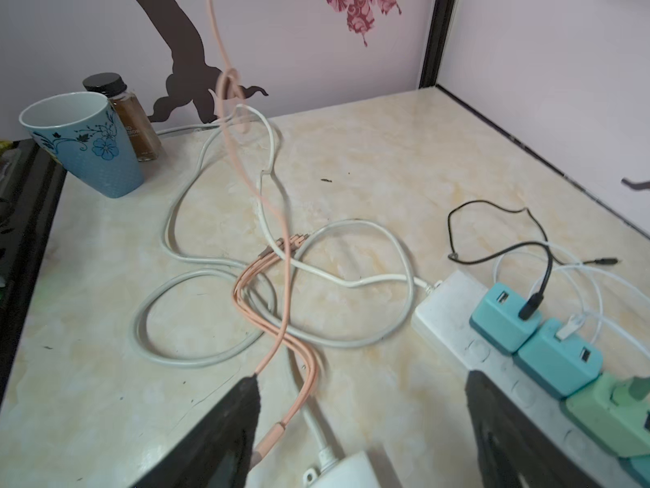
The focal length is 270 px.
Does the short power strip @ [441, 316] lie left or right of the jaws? Confirmed: right.
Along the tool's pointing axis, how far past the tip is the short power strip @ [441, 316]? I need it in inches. Still 5.3 inches.
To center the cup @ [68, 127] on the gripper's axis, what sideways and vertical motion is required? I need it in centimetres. The in-plane displacement from the gripper axis to the cup @ [68, 127] amounts to 31.0 centimetres to the left and 4.9 centimetres up.
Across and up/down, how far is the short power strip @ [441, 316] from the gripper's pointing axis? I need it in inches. You'd move 3.1 inches to the right and 3.7 inches down.
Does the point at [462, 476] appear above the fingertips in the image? No.
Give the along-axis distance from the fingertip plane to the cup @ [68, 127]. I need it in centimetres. Around 24.9 centimetres forward.
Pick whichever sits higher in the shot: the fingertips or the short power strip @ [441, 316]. In the shot, the short power strip @ [441, 316] appears higher than the fingertips.
